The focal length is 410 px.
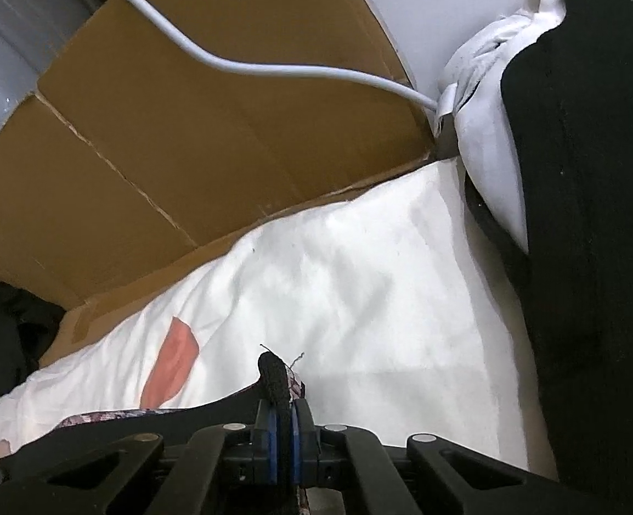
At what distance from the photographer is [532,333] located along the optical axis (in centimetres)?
13.1

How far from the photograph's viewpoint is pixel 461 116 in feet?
0.653

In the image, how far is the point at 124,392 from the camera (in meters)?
0.269

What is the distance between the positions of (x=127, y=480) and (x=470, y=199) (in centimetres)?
18.1

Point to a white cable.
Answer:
(235, 63)

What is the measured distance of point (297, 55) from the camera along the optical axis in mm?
231

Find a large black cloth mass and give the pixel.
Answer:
(620, 213)

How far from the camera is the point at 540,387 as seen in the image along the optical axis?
12.2cm

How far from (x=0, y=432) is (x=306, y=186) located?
0.437m

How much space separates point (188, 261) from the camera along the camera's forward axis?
37.1 centimetres

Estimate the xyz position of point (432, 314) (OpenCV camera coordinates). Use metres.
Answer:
(0.053, 0.025, 0.179)

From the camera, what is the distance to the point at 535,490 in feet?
0.194

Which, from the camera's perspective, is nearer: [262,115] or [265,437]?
[265,437]

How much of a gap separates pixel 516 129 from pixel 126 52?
23.4 cm

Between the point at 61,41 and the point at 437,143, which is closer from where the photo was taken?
the point at 437,143

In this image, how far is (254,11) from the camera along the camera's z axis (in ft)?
0.683

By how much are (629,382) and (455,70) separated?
19.5cm

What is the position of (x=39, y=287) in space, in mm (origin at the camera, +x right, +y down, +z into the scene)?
(-362, 28, 450)

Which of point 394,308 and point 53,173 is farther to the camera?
point 53,173
